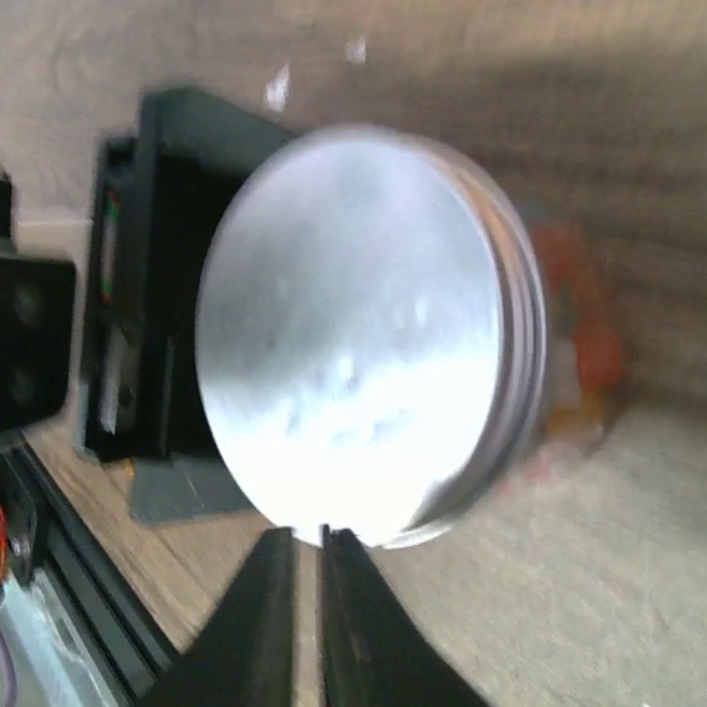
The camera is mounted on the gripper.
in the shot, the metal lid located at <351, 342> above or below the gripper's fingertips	above
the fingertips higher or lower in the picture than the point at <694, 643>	higher
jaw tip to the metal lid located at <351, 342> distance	1.6 inches
